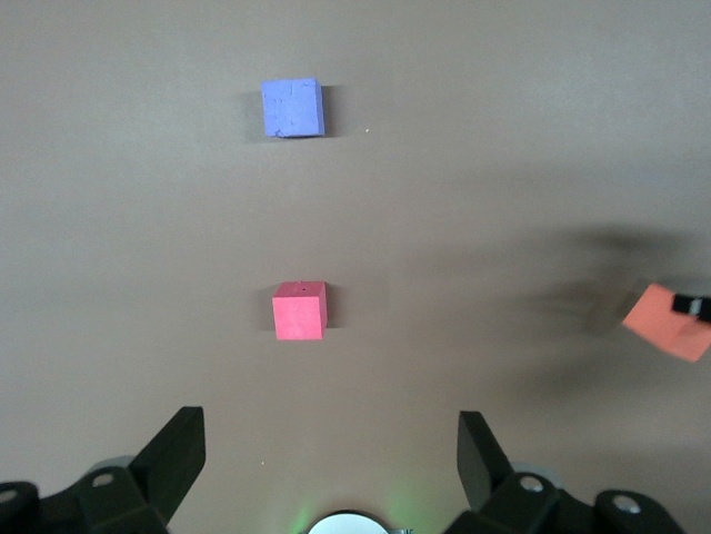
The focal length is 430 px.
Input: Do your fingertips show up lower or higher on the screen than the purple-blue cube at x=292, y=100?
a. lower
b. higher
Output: a
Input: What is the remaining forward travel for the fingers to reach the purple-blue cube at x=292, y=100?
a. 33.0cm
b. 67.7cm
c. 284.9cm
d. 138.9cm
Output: a
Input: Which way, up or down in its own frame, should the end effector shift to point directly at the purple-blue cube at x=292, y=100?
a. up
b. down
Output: a
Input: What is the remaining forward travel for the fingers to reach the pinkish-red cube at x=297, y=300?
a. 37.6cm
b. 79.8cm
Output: a
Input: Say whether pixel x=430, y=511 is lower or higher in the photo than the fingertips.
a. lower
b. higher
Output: a
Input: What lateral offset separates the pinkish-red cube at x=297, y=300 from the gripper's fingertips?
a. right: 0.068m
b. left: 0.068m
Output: b
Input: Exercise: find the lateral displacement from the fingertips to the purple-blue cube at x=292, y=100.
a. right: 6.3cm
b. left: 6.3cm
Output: b
